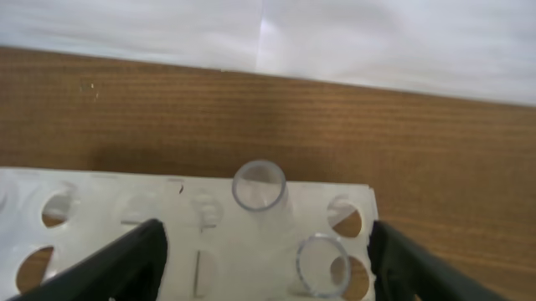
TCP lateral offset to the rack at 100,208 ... left: 7.1 centimetres
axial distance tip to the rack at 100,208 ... 1.6 centimetres
